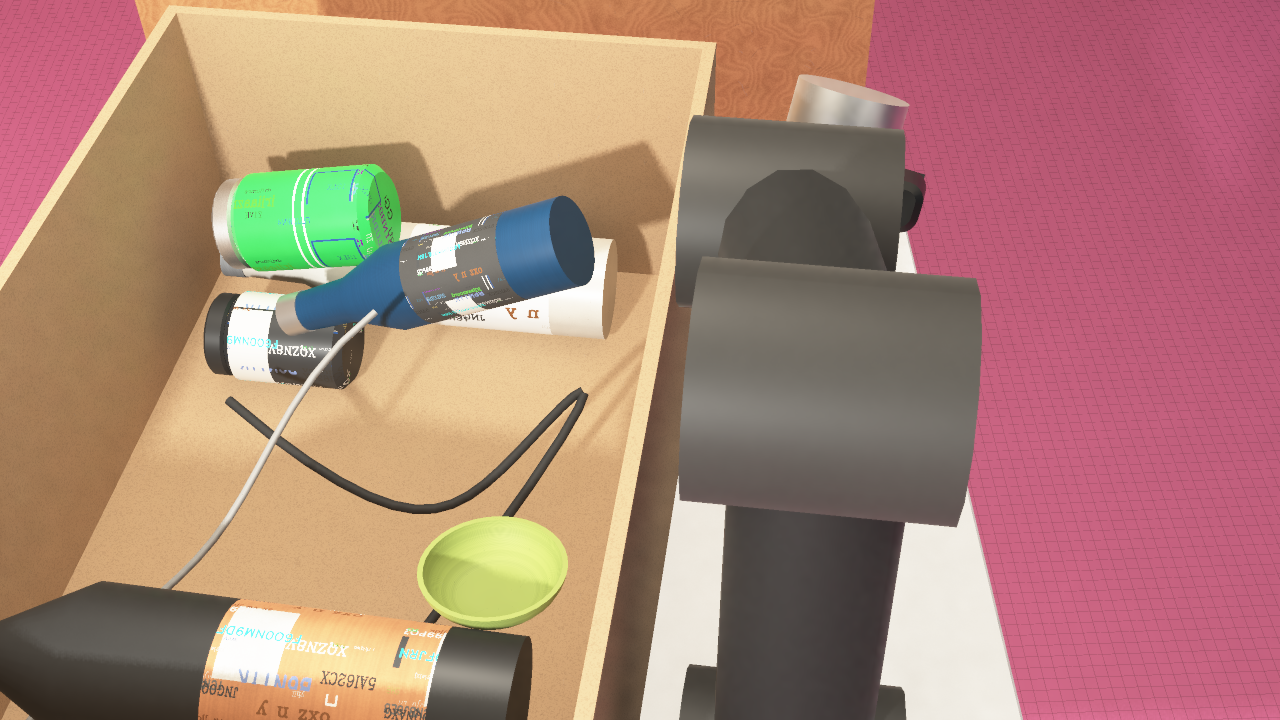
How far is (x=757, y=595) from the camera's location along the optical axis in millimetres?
672

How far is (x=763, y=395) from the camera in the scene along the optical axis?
1.937ft

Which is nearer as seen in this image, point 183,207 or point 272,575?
point 272,575

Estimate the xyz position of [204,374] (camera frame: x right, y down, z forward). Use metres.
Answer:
(-0.328, 0.011, 1.142)

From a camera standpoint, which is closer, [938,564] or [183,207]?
[938,564]

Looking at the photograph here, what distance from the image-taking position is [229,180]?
3.636 ft

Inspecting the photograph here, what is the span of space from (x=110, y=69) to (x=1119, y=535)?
1.739m

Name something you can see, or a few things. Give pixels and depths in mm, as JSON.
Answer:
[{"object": "bowl", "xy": [492, 572], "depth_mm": 847}]

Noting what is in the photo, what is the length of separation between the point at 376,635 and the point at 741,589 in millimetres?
210

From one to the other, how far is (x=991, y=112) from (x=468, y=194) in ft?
4.611

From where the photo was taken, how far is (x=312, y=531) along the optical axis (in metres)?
1.036

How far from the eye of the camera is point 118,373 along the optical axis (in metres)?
1.055

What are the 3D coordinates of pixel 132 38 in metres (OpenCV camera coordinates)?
(-0.855, -0.542, 2.553)

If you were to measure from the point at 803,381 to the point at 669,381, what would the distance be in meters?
0.343

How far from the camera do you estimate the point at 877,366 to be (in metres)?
0.587

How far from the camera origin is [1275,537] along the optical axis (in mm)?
1791

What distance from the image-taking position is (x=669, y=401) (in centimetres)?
94.1

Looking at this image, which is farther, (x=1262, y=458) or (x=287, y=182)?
(x=1262, y=458)
